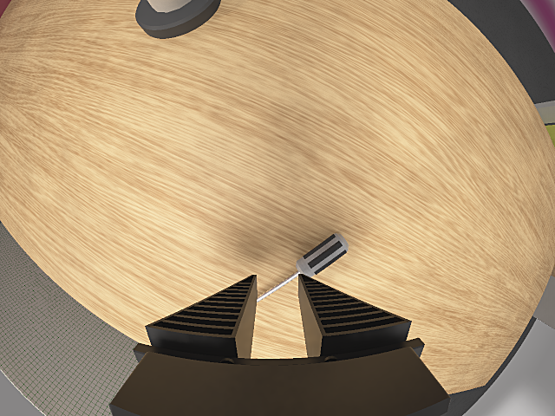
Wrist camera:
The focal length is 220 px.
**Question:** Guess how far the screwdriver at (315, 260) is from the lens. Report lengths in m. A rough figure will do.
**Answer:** 0.17 m

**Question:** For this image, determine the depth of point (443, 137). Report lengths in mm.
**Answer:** 185 mm

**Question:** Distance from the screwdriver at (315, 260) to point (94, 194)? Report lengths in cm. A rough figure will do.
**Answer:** 22 cm

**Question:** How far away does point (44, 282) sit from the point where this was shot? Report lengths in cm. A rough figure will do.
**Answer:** 41 cm

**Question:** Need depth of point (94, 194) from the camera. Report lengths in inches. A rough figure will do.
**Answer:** 7 in

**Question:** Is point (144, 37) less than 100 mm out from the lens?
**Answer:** No

